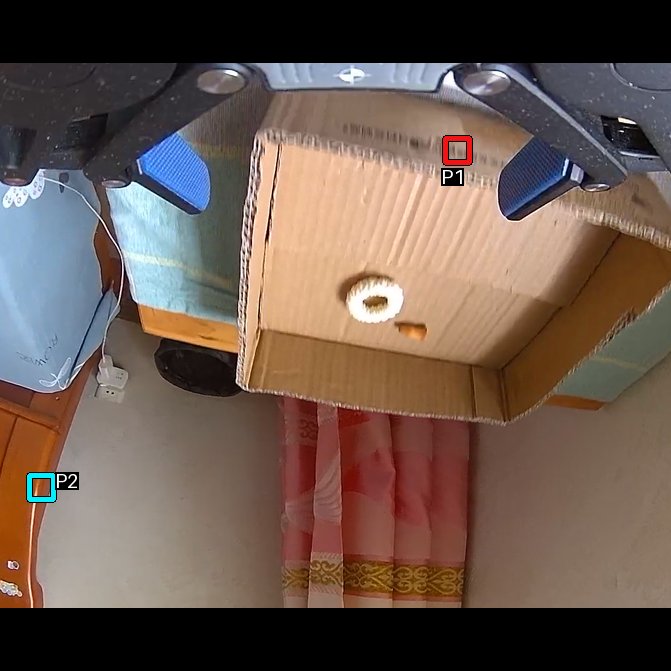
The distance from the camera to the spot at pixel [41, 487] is 84 centimetres.
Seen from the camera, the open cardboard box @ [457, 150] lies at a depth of 19 centimetres.
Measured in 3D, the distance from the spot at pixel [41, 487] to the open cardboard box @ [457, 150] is 108 centimetres.
